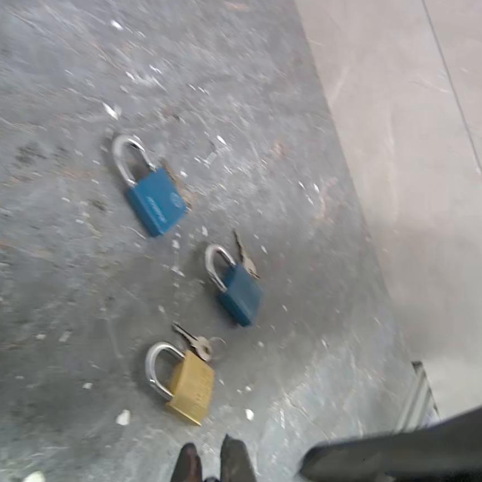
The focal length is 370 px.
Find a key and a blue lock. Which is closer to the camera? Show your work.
Key: pixel (202, 346), depth ≈ 25.8 cm
Blue lock: pixel (239, 291), depth ≈ 28.7 cm
Compare the depths: 25.8 < 28.7
Answer: key
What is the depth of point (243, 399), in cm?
27.9
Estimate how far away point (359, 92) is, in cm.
68.7
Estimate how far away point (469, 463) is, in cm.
9.7
